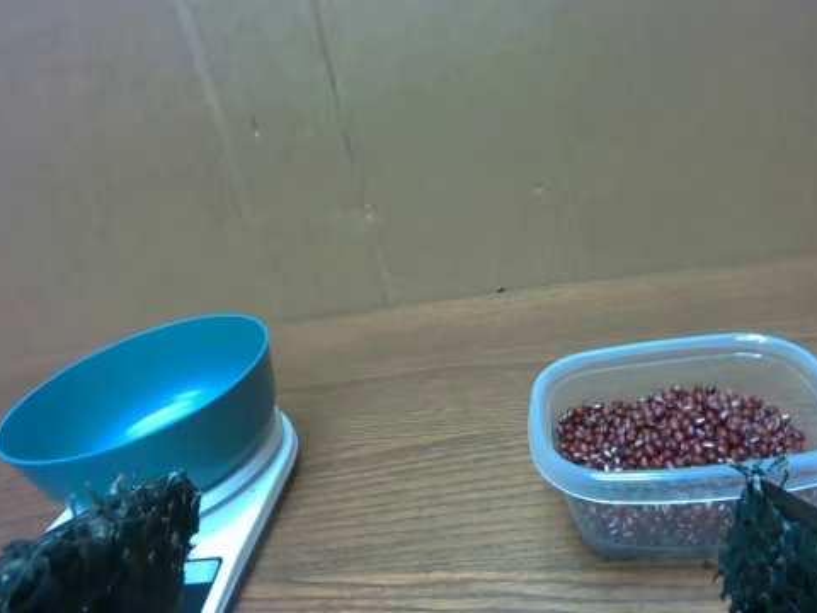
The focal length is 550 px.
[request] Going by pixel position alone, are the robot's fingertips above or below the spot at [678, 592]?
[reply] above
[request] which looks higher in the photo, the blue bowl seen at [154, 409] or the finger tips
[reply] the blue bowl seen at [154, 409]
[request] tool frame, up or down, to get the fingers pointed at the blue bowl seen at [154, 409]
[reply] down
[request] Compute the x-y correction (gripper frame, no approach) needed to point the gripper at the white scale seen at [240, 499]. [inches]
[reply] left 5.9; down 7.6
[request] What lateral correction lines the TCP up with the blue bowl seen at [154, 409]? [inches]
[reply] left 9.8
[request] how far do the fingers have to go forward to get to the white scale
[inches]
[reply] 7.8
